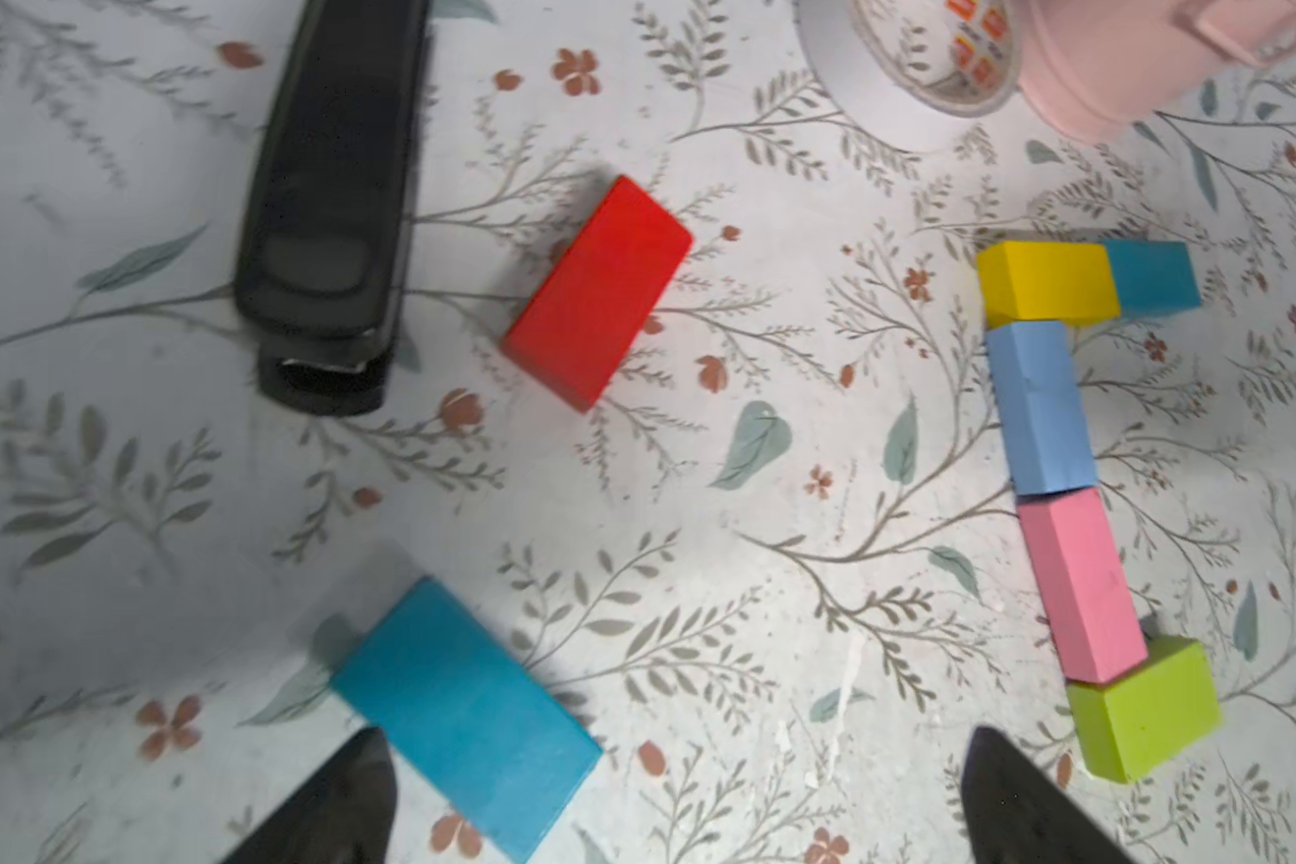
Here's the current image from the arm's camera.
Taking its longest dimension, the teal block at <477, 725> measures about 5.9 centimeters.
